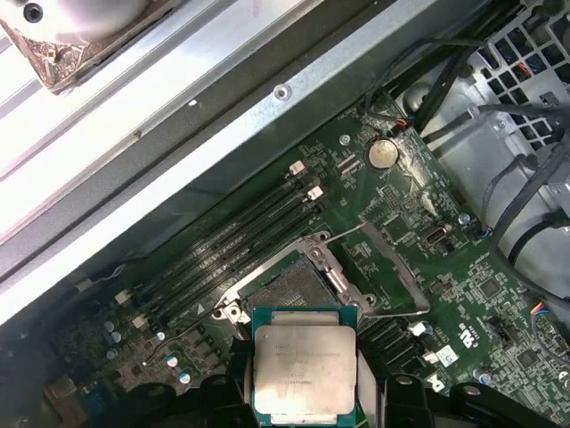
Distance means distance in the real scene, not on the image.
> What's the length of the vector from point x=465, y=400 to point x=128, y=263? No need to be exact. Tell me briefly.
Looks like 22 centimetres.
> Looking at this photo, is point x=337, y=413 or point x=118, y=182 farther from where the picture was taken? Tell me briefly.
Point x=337, y=413, by depth.
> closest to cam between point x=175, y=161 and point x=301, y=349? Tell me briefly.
Pretty sure it's point x=175, y=161.
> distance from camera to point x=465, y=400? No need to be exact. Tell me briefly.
Point x=465, y=400 sits about 10 centimetres away.
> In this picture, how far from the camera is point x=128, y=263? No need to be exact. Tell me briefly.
The camera is 25 centimetres from point x=128, y=263.
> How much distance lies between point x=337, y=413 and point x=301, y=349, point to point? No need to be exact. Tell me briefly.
About 3 centimetres.
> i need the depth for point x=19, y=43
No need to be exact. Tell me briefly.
Around 27 centimetres.
